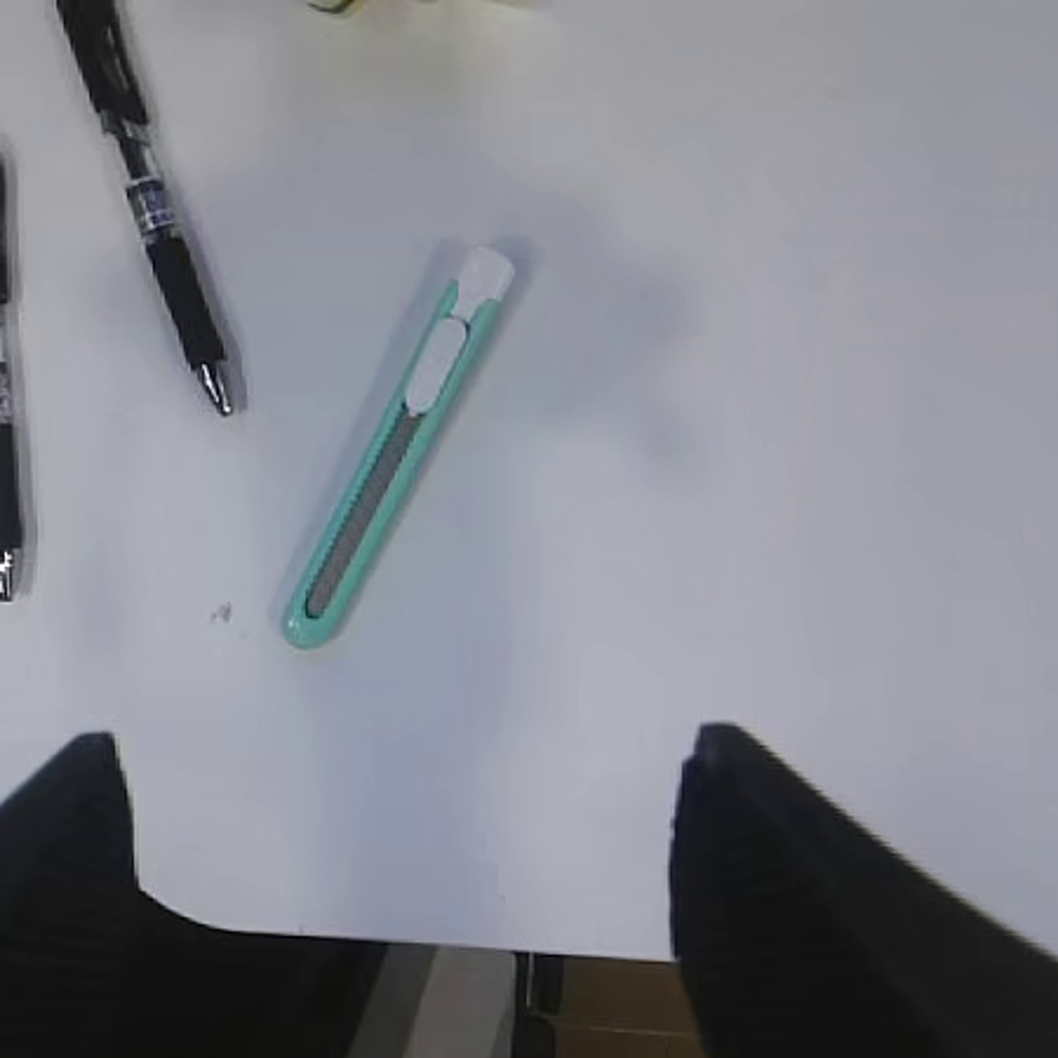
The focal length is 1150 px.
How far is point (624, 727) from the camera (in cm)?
33.5
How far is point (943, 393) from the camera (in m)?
0.320
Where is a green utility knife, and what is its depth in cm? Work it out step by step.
Pixel: (466, 311)
Opposite edges: (301, 645), (497, 252)
Span in the image = √((497 - 301)² + (645 - 252)²) = 439 px
Physical span ≈ 12.7 cm
Distance = focal length · physical span / span in the image = 1150 · 12.7 / 439 = 33.3 cm
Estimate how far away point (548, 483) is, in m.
0.336
